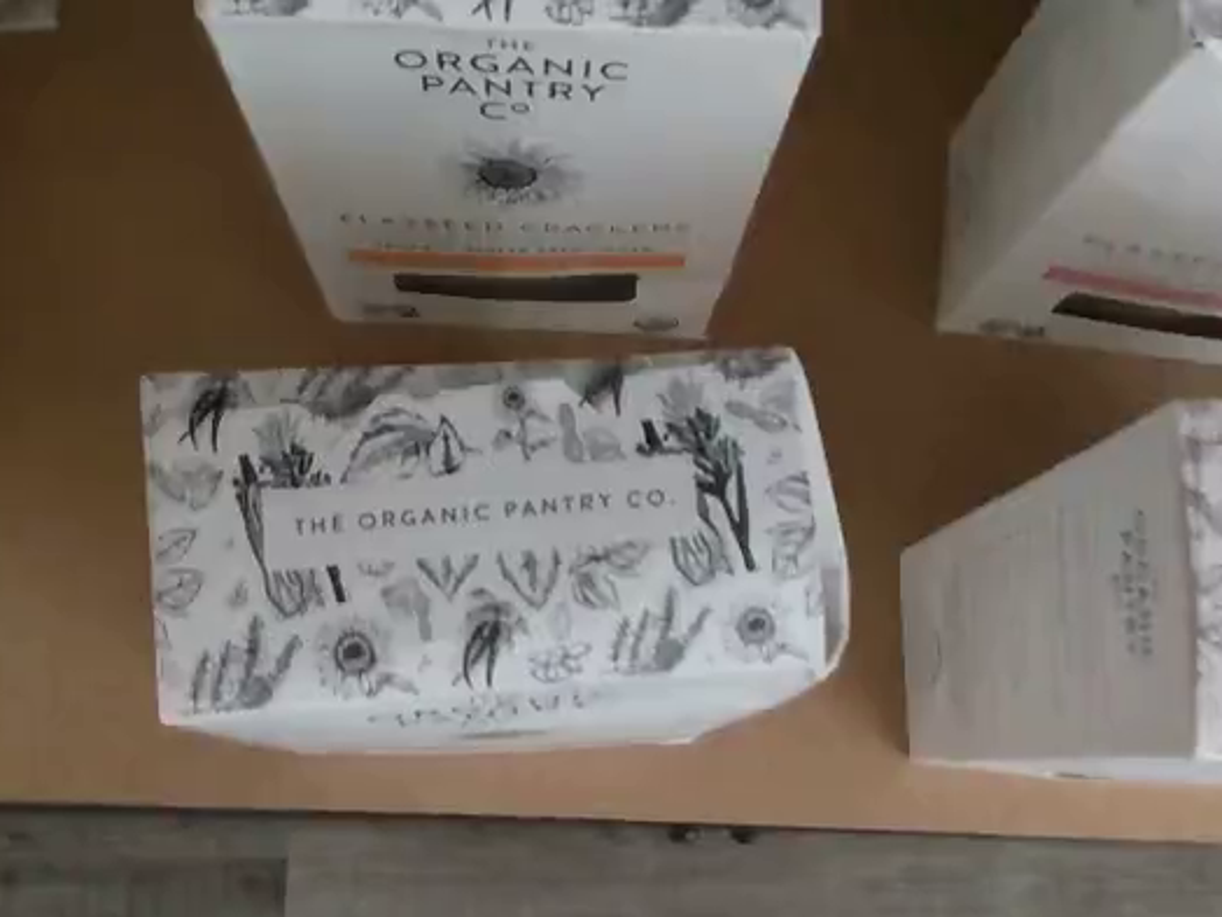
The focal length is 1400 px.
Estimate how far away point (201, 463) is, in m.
0.250
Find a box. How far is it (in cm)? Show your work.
Position in the image: (546, 164)
Opposite edges: (271, 169), (766, 169)
Apparent size = 766 - 271 = 495 px
Physical size ≈ 11.6 cm
Depth = focal length * physical size / apparent size = 1400 * 11.6 / 495 = 32.8 cm
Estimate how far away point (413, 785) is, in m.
0.426
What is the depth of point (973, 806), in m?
0.425
